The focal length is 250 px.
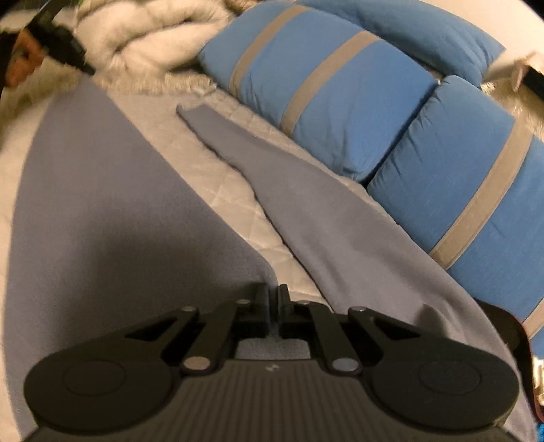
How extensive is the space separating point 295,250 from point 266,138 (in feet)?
0.981

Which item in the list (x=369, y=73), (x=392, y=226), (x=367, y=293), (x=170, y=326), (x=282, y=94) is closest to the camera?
(x=170, y=326)

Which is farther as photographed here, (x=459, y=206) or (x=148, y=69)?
(x=148, y=69)

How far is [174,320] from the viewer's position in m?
0.078

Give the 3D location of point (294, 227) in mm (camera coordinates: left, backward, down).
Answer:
(-25, -259, -2)

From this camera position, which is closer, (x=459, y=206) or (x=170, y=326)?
(x=170, y=326)

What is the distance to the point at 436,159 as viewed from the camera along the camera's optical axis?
0.335 metres

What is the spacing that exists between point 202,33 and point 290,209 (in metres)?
0.622

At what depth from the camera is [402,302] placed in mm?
244

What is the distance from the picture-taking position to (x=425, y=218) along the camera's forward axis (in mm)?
349

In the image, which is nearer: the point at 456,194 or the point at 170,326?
the point at 170,326

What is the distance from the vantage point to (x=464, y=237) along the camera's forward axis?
30.5 centimetres

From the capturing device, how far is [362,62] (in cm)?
40.4

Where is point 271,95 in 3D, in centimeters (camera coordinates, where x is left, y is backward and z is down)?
(-0.4, -50.7, -29.8)

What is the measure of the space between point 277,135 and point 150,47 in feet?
1.440

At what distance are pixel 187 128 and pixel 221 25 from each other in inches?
18.12

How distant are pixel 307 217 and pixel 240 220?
7.6cm

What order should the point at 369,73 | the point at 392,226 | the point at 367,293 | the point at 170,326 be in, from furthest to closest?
1. the point at 369,73
2. the point at 392,226
3. the point at 367,293
4. the point at 170,326

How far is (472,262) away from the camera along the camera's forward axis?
0.295 meters

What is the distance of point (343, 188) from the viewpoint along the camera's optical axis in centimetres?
34.5

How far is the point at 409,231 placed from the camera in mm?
371

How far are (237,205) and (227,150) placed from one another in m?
0.117

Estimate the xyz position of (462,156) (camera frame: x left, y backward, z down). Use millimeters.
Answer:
(-310, -306, -117)
